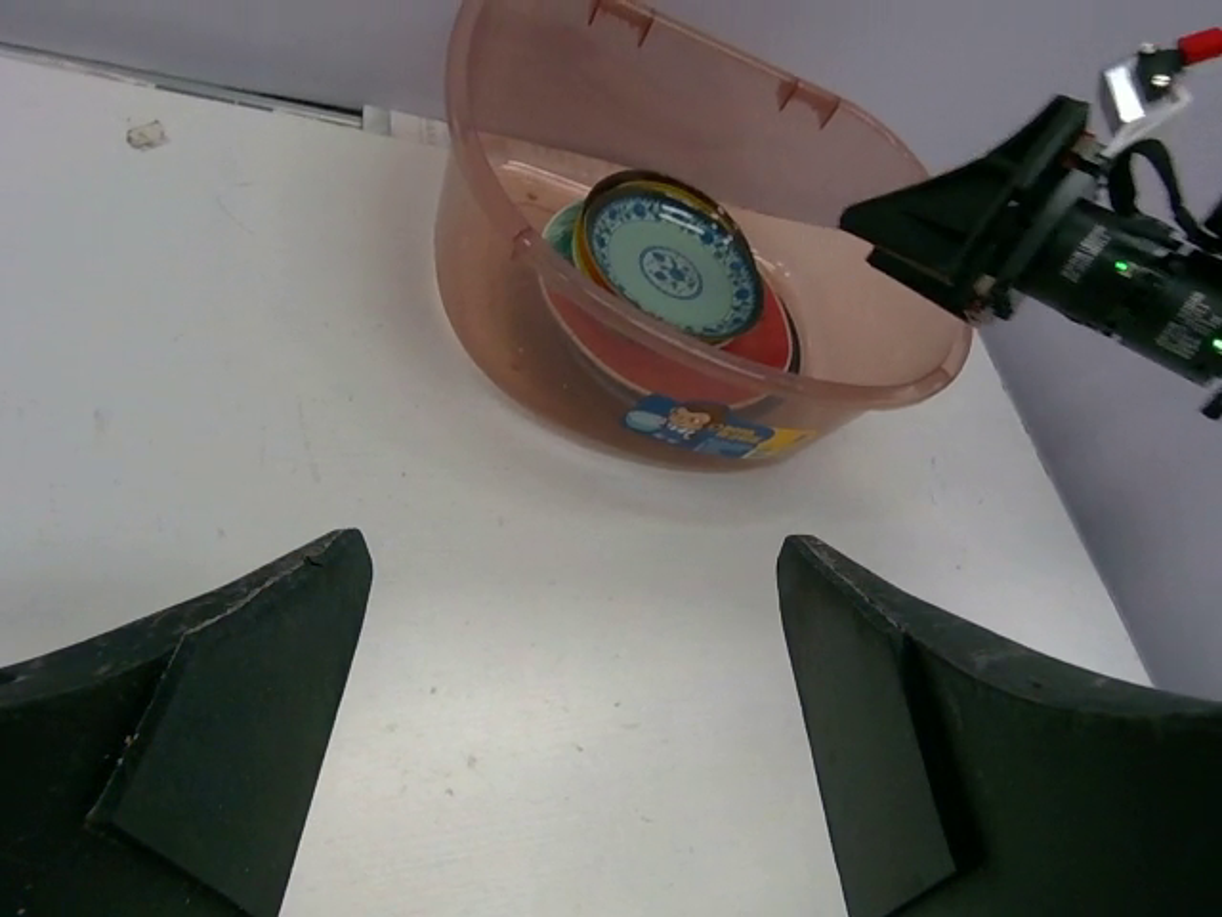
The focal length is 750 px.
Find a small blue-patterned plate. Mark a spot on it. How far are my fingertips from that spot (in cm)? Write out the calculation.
Where the fingertips would meet: at (569, 550), depth ≈ 14.9 cm
Small blue-patterned plate: at (659, 249), depth ≈ 57.4 cm
Forward = object depth - fingertip depth = 57.4 - 14.9 = 42.5 cm
Right of the fingertips ≈ 5.4 cm
Down from the fingertips ≈ -18.2 cm
Straight-line distance = √(forward² + right² + down²) = √(42.5² + 5.4² + (-18.2)²) = 46.5 cm
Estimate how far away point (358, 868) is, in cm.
37.2
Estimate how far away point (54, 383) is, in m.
0.420
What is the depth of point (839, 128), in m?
0.638
